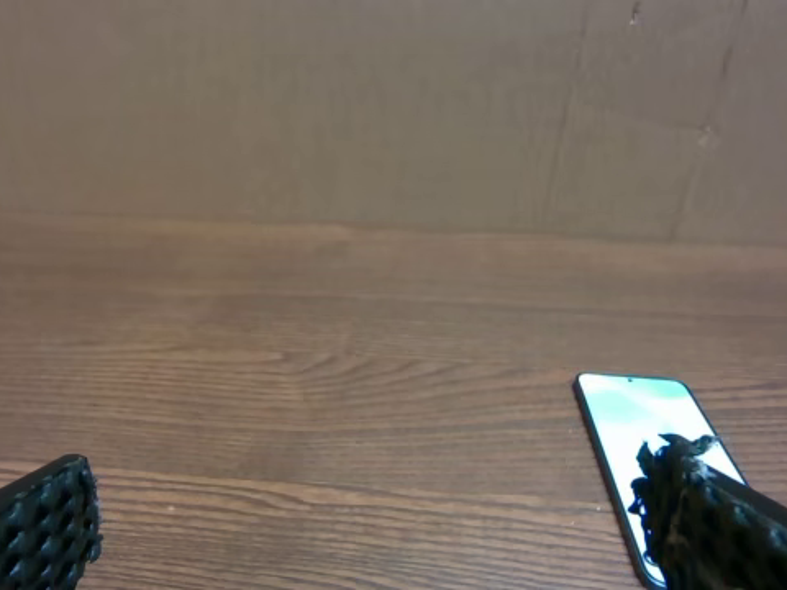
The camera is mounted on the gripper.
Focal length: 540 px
### In this image, how far are the gripper's fingertips from the phone in cm? Tell me briefly.
The phone sits 31.4 centimeters from the gripper's fingertips.

